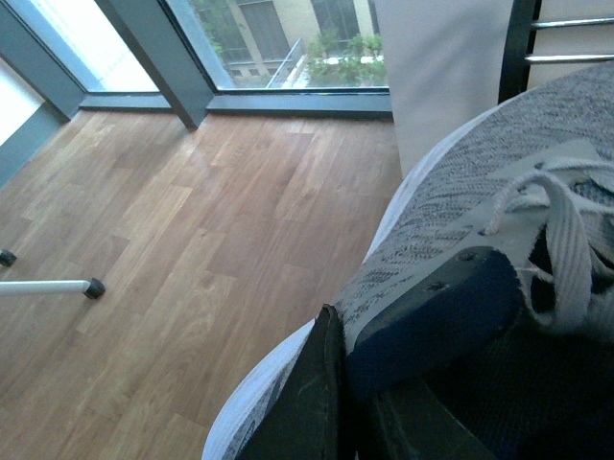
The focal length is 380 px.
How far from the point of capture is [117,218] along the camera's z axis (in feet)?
4.23

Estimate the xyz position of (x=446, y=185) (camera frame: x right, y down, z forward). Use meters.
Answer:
(0.048, -0.017, 0.132)

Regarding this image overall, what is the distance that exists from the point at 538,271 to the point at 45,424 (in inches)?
45.07

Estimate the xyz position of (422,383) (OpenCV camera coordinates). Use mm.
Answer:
(21, 27, 68)

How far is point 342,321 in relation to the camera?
9.3 centimetres

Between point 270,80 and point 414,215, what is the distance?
1.31 m

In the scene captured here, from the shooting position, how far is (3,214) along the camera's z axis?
5.118ft

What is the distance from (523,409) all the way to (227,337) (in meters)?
0.84

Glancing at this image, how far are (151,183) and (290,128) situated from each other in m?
0.53

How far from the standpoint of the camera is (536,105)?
14.3 centimetres

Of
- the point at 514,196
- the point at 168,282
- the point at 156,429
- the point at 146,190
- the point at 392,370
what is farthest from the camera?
the point at 146,190

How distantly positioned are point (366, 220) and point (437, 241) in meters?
0.83

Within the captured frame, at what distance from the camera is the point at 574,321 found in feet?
0.27

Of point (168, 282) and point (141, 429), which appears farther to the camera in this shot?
point (168, 282)

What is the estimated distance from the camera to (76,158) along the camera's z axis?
5.388ft

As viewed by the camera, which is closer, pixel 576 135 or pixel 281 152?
pixel 576 135

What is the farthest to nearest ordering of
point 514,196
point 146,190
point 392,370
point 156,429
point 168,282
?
point 146,190 → point 168,282 → point 156,429 → point 514,196 → point 392,370

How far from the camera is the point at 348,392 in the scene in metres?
0.07

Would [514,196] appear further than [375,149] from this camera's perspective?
No

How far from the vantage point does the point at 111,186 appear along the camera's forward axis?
4.655 ft

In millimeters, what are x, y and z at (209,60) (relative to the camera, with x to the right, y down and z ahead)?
(-347, -622, 1362)

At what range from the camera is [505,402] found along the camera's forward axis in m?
0.09

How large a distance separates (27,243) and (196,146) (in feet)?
2.34
